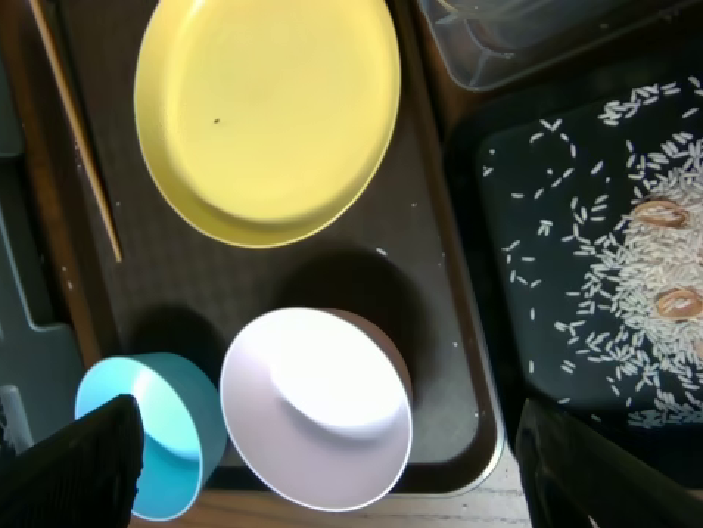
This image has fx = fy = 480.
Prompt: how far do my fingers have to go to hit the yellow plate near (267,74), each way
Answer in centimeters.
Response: left 3.7 / up 5.4 / forward 25.0

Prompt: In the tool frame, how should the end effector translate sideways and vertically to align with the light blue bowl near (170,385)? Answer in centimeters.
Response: left 10.1 / down 13.0

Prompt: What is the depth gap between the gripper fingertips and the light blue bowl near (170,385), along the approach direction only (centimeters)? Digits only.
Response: 17.7

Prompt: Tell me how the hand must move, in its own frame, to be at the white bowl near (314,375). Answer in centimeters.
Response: left 0.7 / down 12.5 / forward 18.1

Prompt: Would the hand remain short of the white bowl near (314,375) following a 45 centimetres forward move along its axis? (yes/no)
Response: no

